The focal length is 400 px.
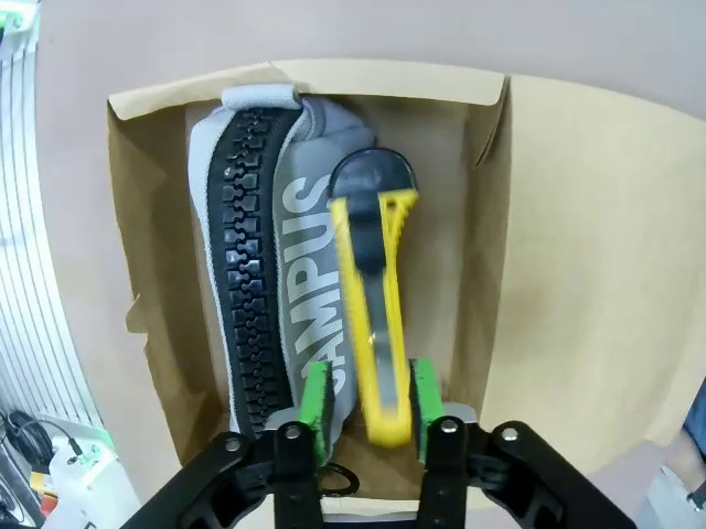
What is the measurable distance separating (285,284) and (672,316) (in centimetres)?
23.1

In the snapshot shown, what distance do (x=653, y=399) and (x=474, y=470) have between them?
22.5cm

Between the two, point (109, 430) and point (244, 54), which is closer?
point (244, 54)

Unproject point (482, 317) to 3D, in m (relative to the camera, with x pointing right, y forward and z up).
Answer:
(0.068, 0.200, -0.024)

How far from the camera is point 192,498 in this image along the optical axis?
7.8 cm

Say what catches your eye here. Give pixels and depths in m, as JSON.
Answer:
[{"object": "yellow-and-black utility knife", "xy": [377, 277], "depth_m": 0.163}]

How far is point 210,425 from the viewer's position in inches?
10.75

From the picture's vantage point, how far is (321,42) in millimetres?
218

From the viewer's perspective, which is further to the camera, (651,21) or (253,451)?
(651,21)

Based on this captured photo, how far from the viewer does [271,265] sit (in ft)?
0.513

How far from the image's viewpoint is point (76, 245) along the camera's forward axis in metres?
0.274

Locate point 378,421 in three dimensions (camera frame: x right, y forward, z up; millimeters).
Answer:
(11, 162, -64)

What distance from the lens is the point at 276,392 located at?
0.173 meters

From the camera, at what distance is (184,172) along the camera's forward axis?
0.822 feet

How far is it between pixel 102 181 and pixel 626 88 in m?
0.386

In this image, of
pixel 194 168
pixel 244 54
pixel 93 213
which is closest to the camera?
pixel 194 168

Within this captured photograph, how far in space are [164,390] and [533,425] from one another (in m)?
0.215

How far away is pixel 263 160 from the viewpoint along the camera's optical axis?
0.479 ft
